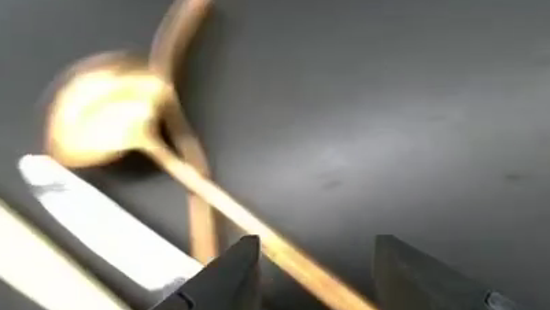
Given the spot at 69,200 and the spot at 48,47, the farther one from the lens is the spot at 48,47.
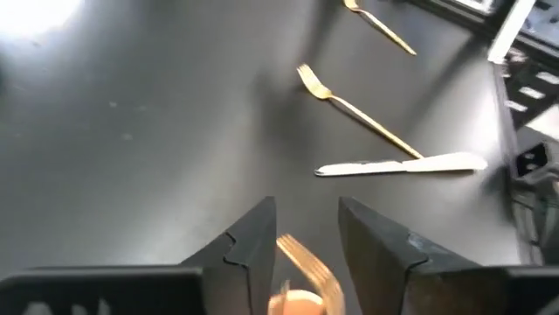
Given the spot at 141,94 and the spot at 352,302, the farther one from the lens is the spot at 141,94.
